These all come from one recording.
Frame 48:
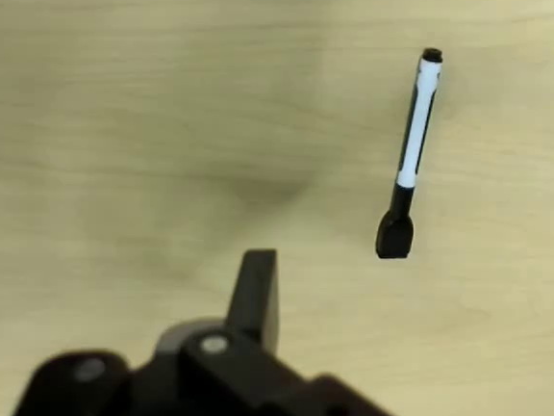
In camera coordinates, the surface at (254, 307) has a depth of 13.0 cm.
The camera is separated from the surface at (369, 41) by 34.6 cm.
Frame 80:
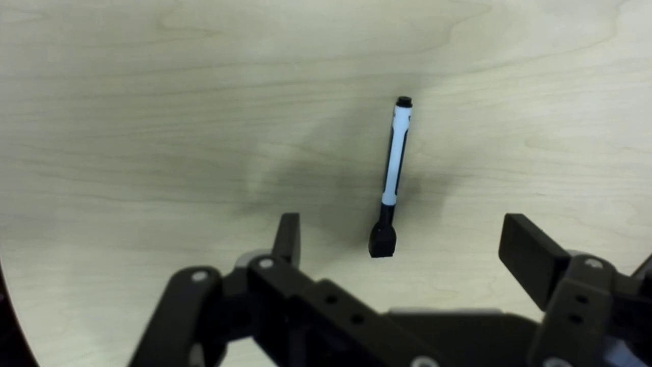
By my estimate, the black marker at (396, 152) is 24.3 cm from the camera.
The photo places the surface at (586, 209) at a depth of 33.0 cm.
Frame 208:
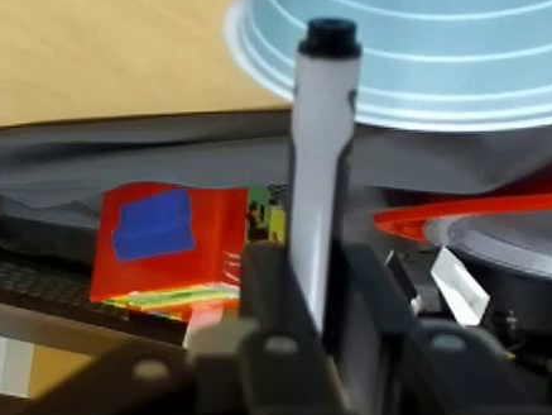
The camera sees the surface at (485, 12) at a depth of 23.9 cm.
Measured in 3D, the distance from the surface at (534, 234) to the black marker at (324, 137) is 56.4 cm.
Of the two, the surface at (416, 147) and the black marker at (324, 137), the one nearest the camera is the black marker at (324, 137).
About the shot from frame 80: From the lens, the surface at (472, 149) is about 27.8 cm away.
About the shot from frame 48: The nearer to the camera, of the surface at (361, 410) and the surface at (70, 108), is the surface at (361, 410).
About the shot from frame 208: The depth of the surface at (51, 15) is 45.7 cm.
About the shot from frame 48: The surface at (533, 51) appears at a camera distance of 37.5 cm.
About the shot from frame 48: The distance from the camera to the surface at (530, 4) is 36.0 cm.
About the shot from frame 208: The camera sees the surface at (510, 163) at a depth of 53.1 cm.
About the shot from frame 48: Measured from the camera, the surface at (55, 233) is 35.6 cm away.
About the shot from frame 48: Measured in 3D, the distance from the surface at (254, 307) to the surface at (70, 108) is 22.5 cm.
